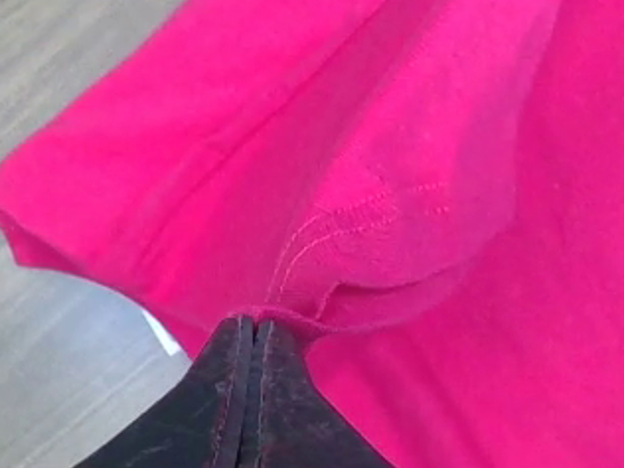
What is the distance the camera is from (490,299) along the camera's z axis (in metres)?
0.341

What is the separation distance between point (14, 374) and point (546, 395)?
0.237 metres

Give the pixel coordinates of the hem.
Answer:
(344,239)

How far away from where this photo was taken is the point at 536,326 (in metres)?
0.341

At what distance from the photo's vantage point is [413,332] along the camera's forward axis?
34.0cm

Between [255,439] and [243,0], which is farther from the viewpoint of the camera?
[243,0]

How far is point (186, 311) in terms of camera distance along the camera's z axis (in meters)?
0.330

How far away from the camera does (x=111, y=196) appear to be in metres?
0.334

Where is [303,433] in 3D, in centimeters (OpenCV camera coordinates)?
(-0.1, 2.3, 8.9)

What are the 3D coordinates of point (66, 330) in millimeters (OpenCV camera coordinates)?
(-111, 44, 343)

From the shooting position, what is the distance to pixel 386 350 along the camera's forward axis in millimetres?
340

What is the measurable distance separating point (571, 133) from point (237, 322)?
243 millimetres

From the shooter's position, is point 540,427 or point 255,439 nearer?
point 255,439

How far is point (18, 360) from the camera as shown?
1.126 ft

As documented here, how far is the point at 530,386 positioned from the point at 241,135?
16.7 cm

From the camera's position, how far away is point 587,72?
1.111 ft

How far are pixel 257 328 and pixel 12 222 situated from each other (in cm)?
23.3
